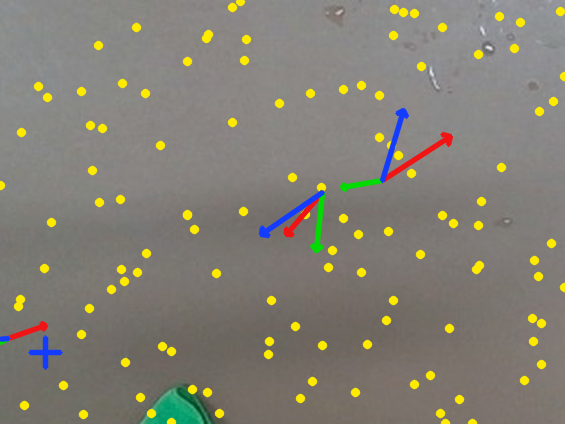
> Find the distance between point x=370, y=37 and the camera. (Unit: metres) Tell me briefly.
I'd estimate 0.614 meters.
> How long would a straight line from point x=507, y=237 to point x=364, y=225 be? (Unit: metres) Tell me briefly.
Close to 0.117 meters.
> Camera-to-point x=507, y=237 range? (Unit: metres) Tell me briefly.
Somewhere near 0.613 meters.
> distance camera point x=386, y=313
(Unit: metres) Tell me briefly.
Roughly 0.647 meters.
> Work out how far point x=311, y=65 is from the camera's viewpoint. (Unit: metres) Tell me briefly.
Roughly 0.628 meters from the viewpoint.
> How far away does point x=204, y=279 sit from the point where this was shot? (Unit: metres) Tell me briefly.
0.679 meters or so.
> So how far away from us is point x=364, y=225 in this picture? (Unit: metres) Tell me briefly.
0.640 meters or so.
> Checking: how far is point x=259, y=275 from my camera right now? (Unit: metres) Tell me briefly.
Looks like 0.667 meters.
